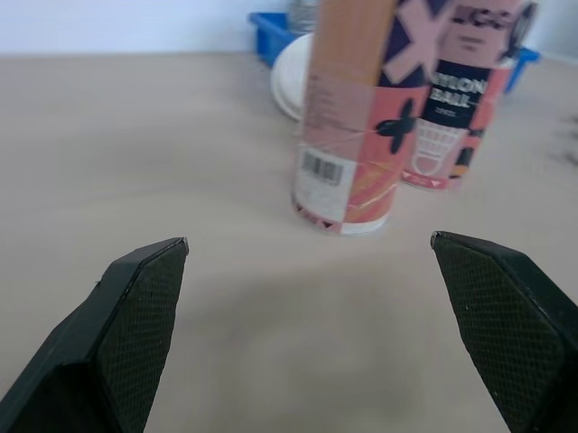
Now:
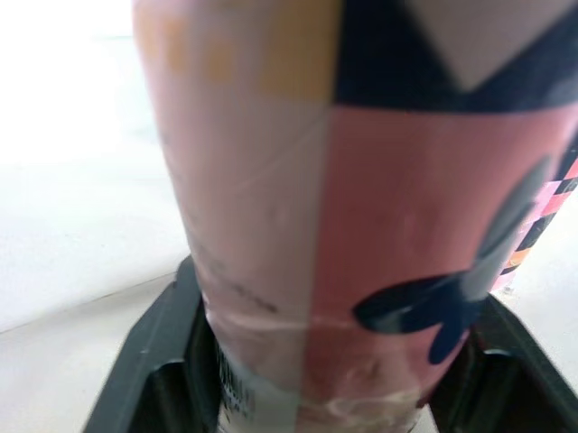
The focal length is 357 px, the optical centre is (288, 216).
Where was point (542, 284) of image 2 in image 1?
[470, 193]
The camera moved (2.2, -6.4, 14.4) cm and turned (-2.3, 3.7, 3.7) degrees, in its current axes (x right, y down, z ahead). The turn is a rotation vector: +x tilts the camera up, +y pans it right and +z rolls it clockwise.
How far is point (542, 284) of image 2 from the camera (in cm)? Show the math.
Match in image 1: (470, 193)
Lens distortion: small
Without the rotation = (470, 193) rotated by (2.3, -3.7, -3.7) degrees = (440, 169)
Parallax in y = 169 − 284 = -115 px
Pixels from centre = 169 − 216 = -47 px
Depth = (focal length × move down − pixels from centre × move ahead) / parallax = (357 × (-6.4) − (-47) × 14.4) / (-115) = (-2284.8 − (-676.8)) / (-115) = -1608 / (-115) = 14.0 cm
